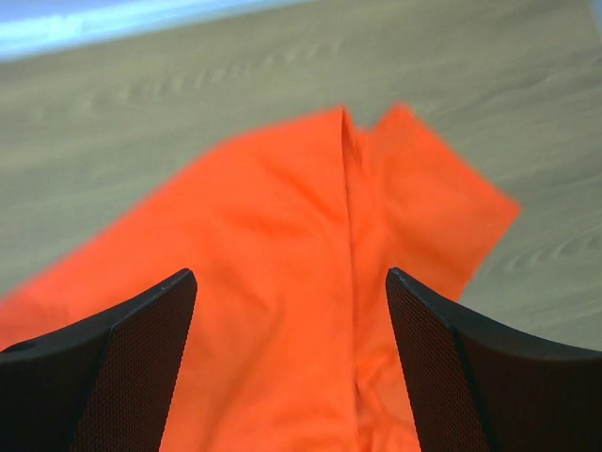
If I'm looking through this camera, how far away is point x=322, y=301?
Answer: It's 31.9 cm away.
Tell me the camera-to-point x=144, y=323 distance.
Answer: 10.3 cm from the camera.
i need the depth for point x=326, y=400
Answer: I'd estimate 30.4 cm.
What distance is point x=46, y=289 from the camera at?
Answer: It's about 31.9 cm away.
